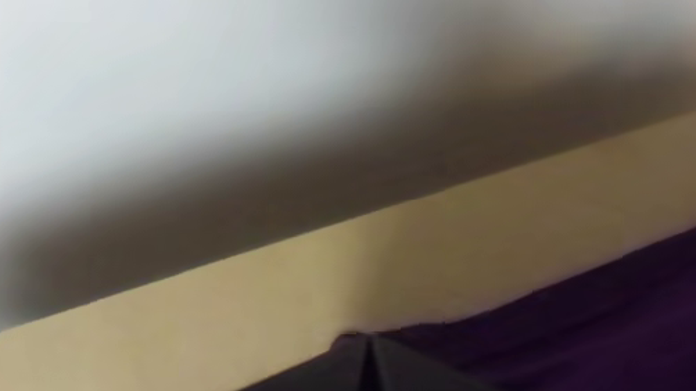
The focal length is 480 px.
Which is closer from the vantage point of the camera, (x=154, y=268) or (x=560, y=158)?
(x=560, y=158)

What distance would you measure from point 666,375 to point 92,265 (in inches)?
21.40

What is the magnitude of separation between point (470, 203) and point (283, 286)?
4.73 inches

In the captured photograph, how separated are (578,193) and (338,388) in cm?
27.0

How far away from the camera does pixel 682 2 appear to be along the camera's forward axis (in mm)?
532

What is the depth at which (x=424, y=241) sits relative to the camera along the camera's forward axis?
10.18 inches

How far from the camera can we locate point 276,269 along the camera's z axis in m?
0.244

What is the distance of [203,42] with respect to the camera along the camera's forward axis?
0.368 metres

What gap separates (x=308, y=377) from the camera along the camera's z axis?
70 millimetres

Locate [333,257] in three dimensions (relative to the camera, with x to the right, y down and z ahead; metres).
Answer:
(-0.008, 0.032, 0.250)

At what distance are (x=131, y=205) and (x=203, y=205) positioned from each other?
7.8 cm

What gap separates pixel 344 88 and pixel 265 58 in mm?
88

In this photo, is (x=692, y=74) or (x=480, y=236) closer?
(x=480, y=236)

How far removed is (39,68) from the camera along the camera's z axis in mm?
319

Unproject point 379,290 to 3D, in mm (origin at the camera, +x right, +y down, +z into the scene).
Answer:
(16, 48, 238)

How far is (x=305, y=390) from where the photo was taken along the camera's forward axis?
0.212 feet

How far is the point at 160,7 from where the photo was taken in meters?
0.330

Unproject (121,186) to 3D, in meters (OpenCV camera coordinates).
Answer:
(-0.223, -0.012, 0.435)

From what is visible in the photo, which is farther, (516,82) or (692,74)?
(692,74)

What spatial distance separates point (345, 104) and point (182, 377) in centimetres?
32.9

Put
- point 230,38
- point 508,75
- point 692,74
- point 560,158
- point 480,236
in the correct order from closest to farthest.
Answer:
point 480,236 → point 560,158 → point 230,38 → point 508,75 → point 692,74

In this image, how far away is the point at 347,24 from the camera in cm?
40.4

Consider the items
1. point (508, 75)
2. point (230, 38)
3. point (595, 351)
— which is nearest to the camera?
point (595, 351)
